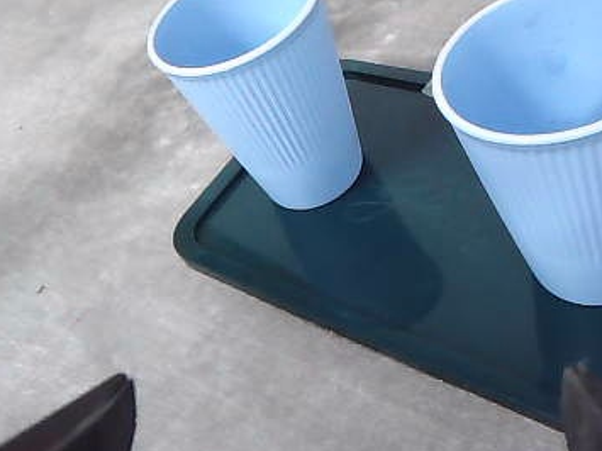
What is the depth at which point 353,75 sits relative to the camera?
45.4 cm

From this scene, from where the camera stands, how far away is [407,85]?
0.431 metres

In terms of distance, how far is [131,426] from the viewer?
0.123 metres

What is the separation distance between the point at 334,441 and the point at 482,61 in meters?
0.162

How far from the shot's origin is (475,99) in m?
0.274

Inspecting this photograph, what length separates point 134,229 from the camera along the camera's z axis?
0.450 meters

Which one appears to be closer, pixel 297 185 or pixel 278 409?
pixel 278 409

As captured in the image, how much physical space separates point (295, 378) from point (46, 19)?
0.474 metres

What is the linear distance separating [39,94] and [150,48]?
0.940ft

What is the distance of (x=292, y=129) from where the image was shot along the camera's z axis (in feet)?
1.150

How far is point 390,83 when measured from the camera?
437mm

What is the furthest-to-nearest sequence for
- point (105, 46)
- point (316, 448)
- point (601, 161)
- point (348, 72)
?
1. point (105, 46)
2. point (348, 72)
3. point (316, 448)
4. point (601, 161)

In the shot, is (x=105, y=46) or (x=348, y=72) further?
(x=105, y=46)

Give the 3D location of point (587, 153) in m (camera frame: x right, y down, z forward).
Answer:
(0.086, -0.022, 0.225)

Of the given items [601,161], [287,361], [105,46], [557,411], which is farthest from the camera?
[105,46]

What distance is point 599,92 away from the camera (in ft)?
0.934

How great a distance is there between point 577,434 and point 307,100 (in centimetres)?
25.0

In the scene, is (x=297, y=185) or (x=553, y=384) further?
(x=297, y=185)

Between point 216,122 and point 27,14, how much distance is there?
428mm

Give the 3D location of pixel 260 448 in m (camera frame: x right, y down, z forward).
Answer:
(-0.017, 0.094, 0.325)

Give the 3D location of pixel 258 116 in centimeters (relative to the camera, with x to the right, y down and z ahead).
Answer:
(-1.9, -4.9, 34.1)

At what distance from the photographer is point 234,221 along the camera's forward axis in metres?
0.415

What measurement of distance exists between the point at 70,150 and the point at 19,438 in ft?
1.486
